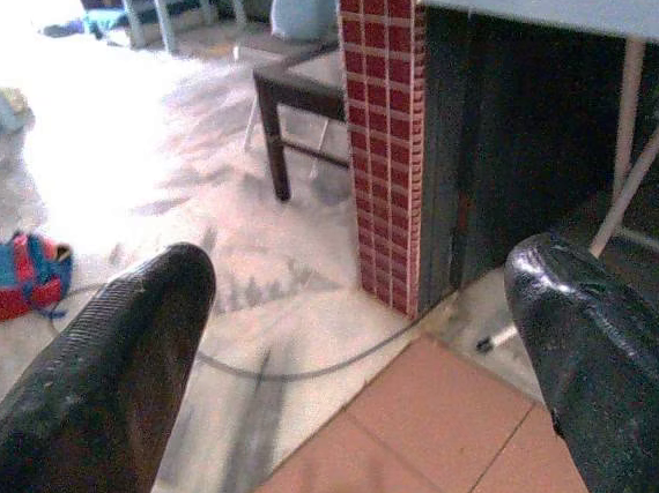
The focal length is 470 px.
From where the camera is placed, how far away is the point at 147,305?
0.072m

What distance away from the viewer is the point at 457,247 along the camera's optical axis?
1036 mm

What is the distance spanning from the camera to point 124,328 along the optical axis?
6.6 centimetres

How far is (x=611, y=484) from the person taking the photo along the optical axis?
6.6 cm

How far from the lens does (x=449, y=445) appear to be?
2.813ft

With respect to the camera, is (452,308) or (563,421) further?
(452,308)

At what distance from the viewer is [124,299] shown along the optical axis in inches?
2.82

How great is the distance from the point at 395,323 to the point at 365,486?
1.177 feet

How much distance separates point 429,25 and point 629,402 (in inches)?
27.42

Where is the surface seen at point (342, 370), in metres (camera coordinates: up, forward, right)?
(-0.259, 0.993, 0.027)

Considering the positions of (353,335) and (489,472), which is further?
(353,335)

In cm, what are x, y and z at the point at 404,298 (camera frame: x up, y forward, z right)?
(-11.5, 104.4, 16.3)

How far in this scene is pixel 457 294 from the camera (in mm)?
1124

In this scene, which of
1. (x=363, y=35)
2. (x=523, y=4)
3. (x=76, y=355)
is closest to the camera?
(x=76, y=355)

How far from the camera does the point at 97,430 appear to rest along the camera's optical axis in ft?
0.191

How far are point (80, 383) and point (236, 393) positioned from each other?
974 millimetres

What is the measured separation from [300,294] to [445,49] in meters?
0.666

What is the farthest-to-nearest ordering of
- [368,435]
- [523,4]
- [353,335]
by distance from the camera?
[353,335] > [368,435] > [523,4]

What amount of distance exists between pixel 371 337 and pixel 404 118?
0.503 meters

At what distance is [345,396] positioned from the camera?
94.7 cm

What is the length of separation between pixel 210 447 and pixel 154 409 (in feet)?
3.011

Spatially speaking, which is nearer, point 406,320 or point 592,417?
point 592,417

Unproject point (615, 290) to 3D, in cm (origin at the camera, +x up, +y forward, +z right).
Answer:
(-0.7, 7.4, 4.5)
